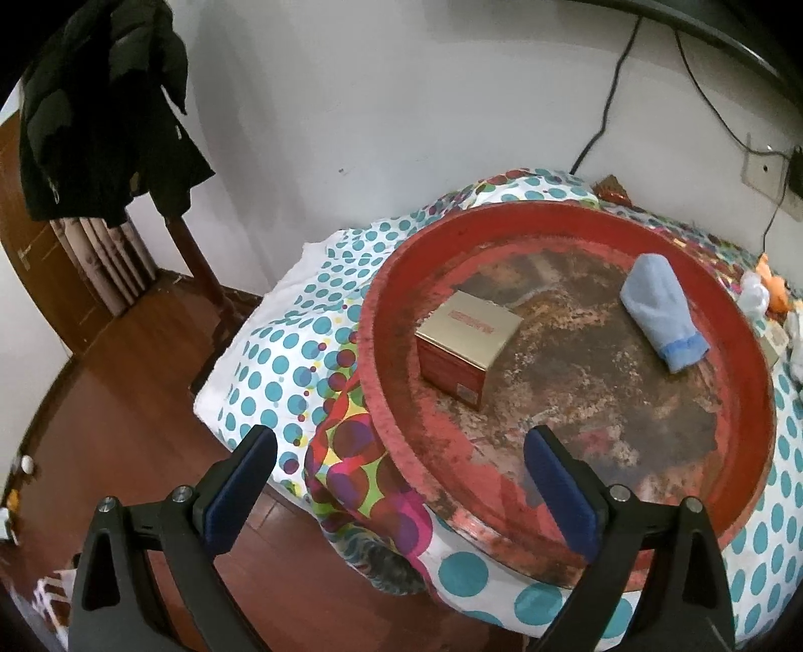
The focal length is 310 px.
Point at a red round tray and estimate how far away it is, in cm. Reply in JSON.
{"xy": [578, 370], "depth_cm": 18.2}
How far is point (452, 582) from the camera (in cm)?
11.4
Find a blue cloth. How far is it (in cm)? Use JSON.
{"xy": [653, 297], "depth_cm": 17.4}
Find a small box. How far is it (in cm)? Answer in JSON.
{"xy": [458, 342], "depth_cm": 15.4}
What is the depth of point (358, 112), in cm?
45.2
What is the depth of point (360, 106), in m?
0.440
